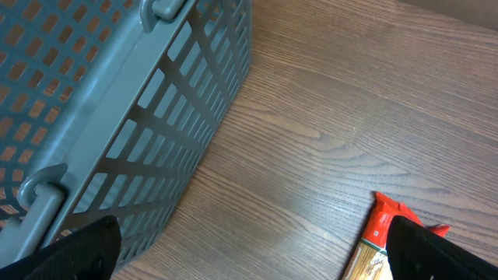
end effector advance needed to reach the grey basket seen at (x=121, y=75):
7 centimeters.
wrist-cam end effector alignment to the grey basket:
7 centimeters left; 4 centimeters up.
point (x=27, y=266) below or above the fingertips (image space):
Below.
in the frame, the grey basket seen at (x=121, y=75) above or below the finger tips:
Above.
